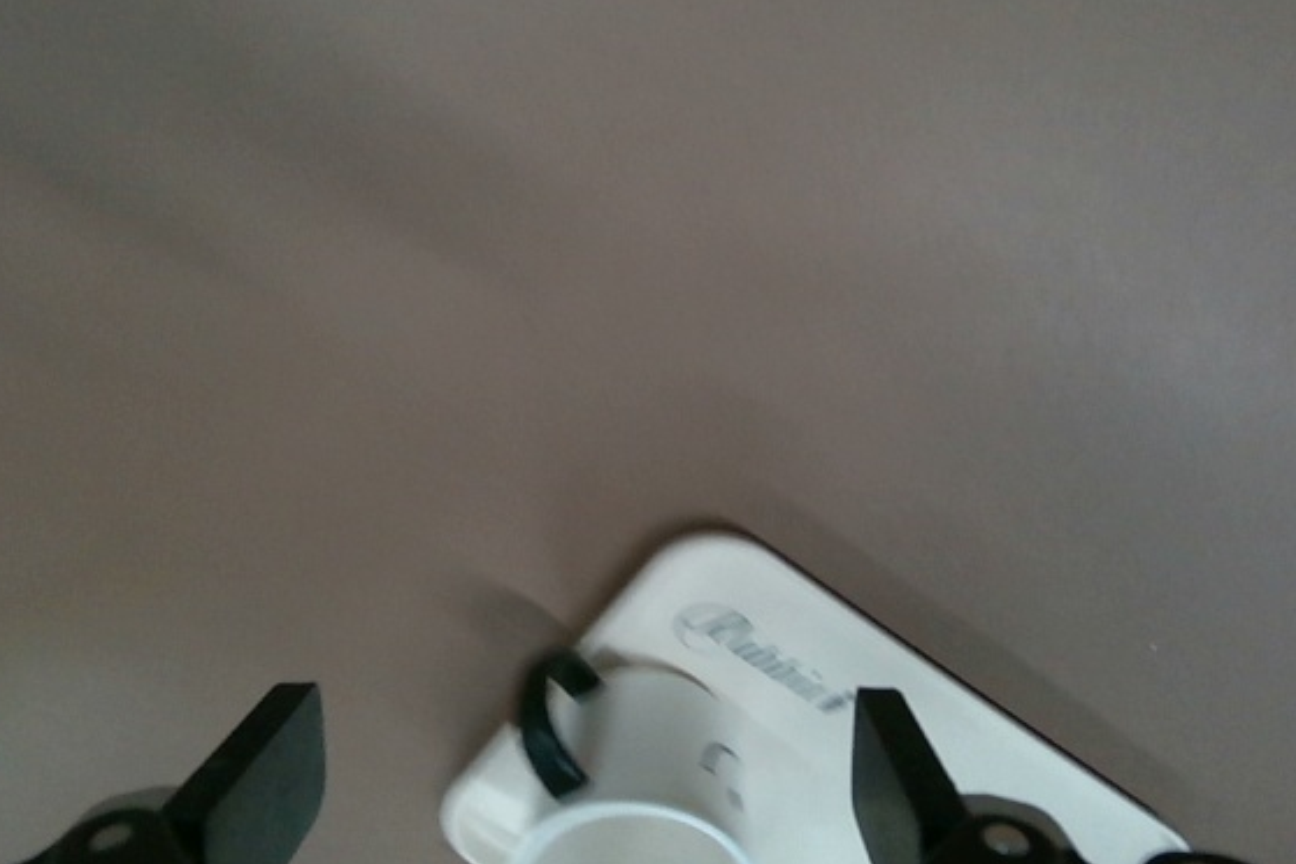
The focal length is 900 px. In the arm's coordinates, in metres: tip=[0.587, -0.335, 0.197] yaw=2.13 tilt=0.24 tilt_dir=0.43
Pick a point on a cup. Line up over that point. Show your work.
Cup: at (632, 855)
Going straight down, the gripper lands at: (633, 387)
Error right in the picture ~ -0.003 m
Error up in the picture ~ -0.200 m
Picture right, in the arm's axes = (cos(yaw), sin(yaw)) = (cos(2.13), sin(2.13)) = (-0.531, 0.848)
Picture up, in the arm's axes = (-sin(yaw), cos(yaw)) = (-0.848, -0.531)
Move = error right * picture right + error up * picture up = -0.003 * (-0.531, 0.848) + (-0.200) * (-0.848, -0.531) = (0.171, 0.104) m
New position = tip + move = (0.587, -0.335) + (0.171, 0.104) = (0.758, -0.231) m
Distance to move = sqrt(0.171**2 + 0.104**2) = 0.200 m
Lined up before the move (within 0.02 m)? 0.200 >= 0.02, so no
